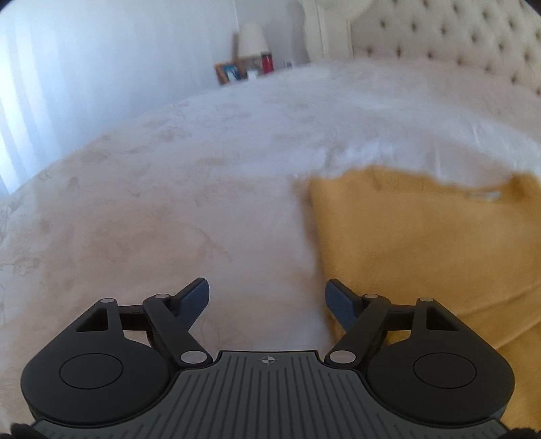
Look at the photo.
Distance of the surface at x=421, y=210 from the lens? 0.189m
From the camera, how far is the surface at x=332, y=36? 1.037m
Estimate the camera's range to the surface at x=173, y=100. 1.184m
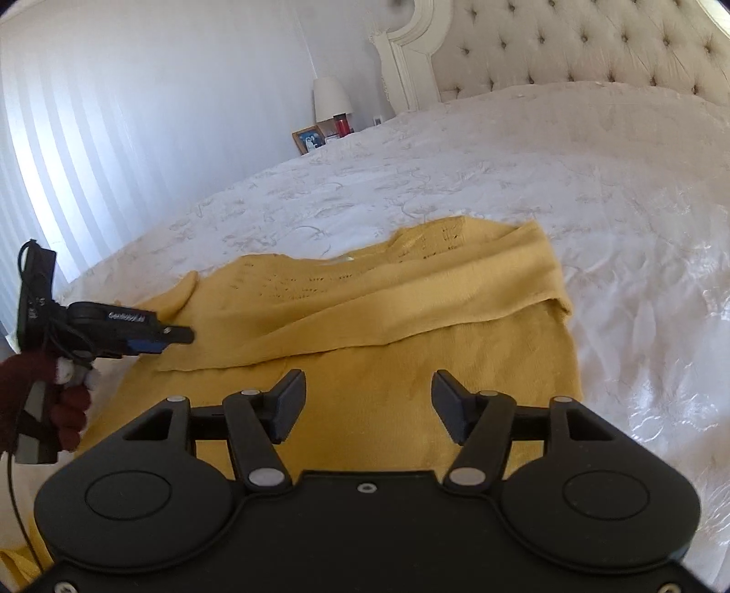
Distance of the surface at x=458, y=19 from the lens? 0.936m
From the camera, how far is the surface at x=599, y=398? 0.152m
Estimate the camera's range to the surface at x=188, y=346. 0.303m
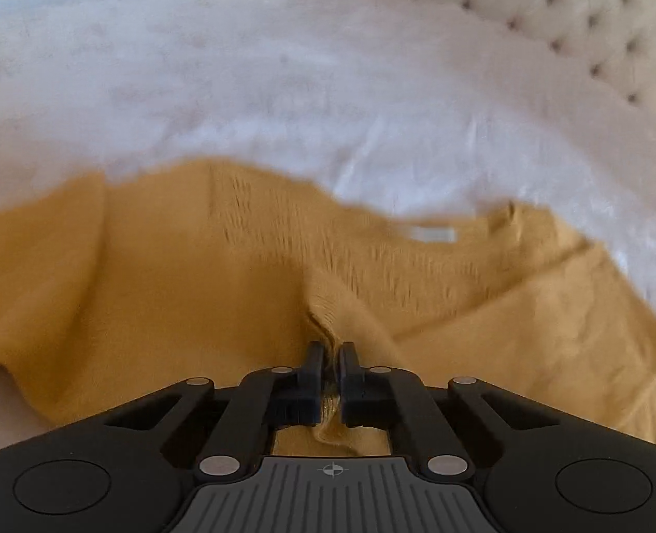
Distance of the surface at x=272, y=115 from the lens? 0.299m
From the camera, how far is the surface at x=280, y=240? 0.202m
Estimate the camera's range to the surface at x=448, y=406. 0.087m
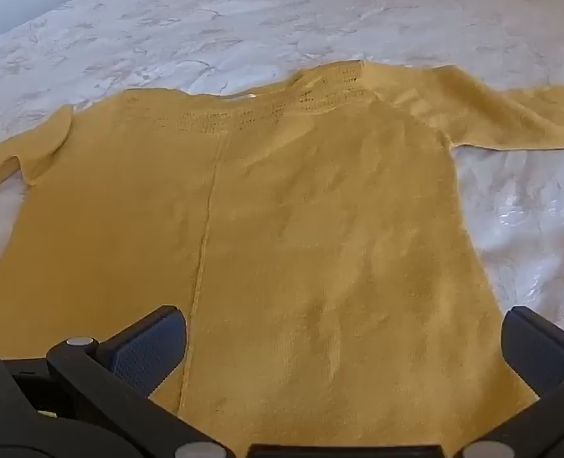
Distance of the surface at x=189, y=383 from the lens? 0.266m
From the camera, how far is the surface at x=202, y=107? 0.513m
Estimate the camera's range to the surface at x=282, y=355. 0.273m
